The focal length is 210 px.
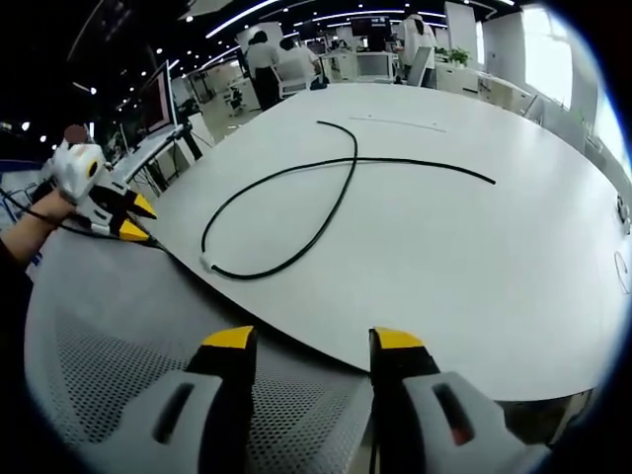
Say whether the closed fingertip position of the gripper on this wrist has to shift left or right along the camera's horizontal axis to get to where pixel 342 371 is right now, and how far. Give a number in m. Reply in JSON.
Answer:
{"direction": "right", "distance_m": 0.023}

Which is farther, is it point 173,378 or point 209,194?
point 209,194

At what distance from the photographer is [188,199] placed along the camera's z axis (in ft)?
1.485

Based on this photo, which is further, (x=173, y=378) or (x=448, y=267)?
(x=448, y=267)

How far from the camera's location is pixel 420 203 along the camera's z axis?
0.960 ft

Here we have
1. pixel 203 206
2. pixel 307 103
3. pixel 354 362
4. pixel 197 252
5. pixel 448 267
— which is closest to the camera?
pixel 354 362

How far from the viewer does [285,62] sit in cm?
219.6

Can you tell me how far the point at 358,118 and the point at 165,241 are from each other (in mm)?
615

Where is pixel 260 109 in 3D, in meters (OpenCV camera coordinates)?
(-1.173, -2.732, 3.626)

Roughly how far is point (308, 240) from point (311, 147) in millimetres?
280

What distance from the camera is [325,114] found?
0.613m

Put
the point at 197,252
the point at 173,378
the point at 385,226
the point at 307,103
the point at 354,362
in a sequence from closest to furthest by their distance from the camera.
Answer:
the point at 173,378, the point at 354,362, the point at 385,226, the point at 197,252, the point at 307,103

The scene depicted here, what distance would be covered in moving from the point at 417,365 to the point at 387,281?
168 mm

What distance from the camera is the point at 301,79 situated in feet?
7.748

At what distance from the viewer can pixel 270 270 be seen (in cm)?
27.4

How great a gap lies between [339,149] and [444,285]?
0.356 metres

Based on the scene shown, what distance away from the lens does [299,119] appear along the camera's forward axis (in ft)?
2.024

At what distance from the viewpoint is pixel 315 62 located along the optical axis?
227.9 cm

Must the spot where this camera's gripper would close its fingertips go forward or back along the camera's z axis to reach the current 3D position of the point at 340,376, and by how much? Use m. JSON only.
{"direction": "forward", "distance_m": 0.050}

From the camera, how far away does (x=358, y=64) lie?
1.741m

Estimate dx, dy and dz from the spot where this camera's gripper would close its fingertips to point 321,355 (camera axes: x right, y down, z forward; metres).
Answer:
(0.001, 0.063, 0.075)

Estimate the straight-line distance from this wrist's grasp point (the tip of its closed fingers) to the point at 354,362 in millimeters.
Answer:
92

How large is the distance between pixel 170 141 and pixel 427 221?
695mm

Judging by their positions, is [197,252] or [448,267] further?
[197,252]

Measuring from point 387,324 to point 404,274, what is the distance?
6.5cm

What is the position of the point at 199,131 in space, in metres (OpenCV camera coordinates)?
(-1.185, -1.102, 1.675)

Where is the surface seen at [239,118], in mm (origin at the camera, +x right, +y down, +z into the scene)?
(-1626, -2558, 3661)
